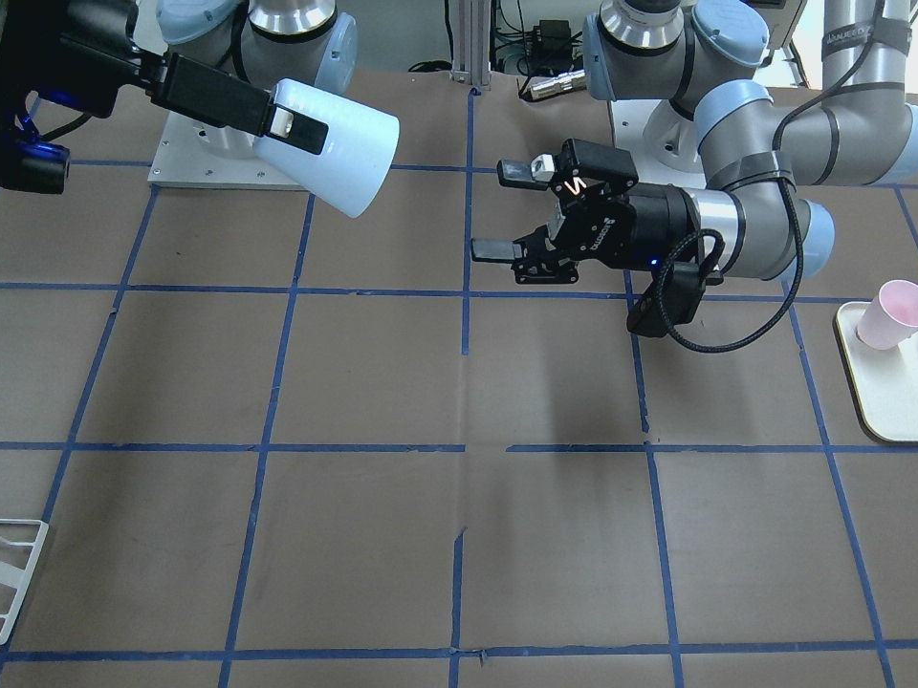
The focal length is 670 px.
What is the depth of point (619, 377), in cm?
91.5
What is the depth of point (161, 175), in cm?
103.9
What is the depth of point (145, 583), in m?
0.754
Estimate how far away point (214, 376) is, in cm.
88.6
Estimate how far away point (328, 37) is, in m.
0.892
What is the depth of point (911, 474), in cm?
86.4
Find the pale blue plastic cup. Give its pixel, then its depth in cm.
(358, 162), 47.7 cm
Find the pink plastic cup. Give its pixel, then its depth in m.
(900, 308), 0.939 m
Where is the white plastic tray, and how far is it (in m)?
(906, 395), 0.917 m
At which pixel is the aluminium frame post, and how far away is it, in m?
(471, 19), 1.091 m
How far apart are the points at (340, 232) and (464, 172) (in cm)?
22.5
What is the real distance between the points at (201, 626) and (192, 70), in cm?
61.0
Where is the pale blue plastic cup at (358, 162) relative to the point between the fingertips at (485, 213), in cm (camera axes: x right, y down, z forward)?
-8.8, -2.3, -6.5
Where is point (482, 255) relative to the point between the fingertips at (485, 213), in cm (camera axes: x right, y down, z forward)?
-0.4, 2.9, 3.4
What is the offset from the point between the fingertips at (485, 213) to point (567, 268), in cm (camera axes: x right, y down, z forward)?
7.2, 3.6, 7.2
